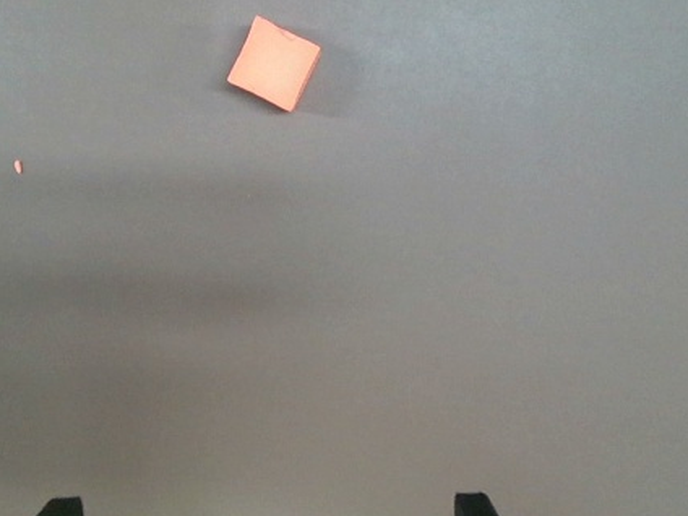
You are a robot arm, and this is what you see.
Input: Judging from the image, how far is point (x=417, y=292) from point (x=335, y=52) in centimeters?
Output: 25.1 cm.
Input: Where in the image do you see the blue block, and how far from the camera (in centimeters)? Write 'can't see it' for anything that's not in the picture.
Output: can't see it
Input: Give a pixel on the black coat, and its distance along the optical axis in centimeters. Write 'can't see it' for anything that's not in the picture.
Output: can't see it
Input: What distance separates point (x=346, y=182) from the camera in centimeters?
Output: 62.3 cm.
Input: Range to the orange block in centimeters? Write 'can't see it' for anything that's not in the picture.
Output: 54.6 cm.
